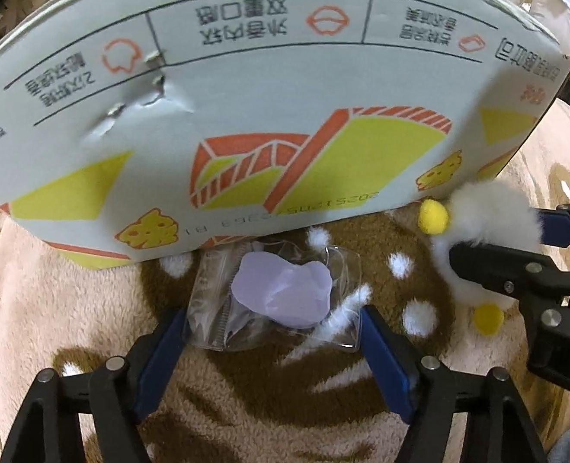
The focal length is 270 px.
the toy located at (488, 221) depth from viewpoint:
8.5 cm
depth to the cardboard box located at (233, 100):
5.2 cm
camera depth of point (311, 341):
11.0 cm
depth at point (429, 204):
10.5 cm
